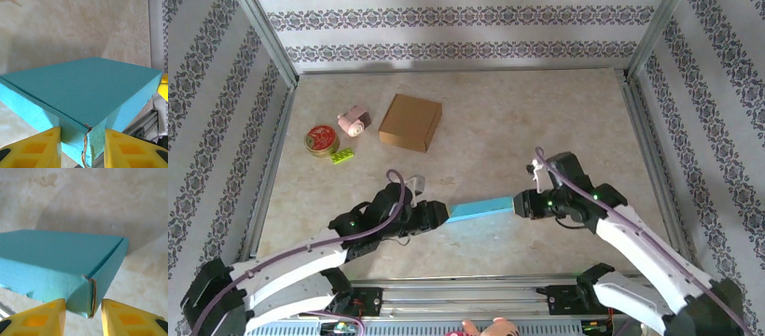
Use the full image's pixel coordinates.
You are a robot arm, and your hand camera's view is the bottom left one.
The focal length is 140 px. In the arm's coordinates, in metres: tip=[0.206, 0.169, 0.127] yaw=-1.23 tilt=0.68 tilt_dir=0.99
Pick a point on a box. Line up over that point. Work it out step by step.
Box: pixel (41, 255)
Going straight down, the gripper lands at: (84, 305)
Error right in the image ≈ -0.043 m
Error up in the image ≈ 0.035 m
Image right, in the arm's axes = (cos(yaw), sin(yaw)) = (cos(-1.23), sin(-1.23)) = (0.334, -0.942)
Image up, in the arm's axes = (-sin(yaw), cos(yaw)) = (0.942, 0.334)
Move = error right · image right + error up · image up = -0.043 · (0.334, -0.942) + 0.035 · (0.942, 0.334) = (0.019, 0.052) m
Goal = tip + move = (0.206, 0.169) + (0.019, 0.052) = (0.225, 0.221) m
Distance to move = √(0.019² + 0.052²) = 0.055 m
Lined up before the move (within 0.02 m)? 0.055 ≥ 0.02, so no
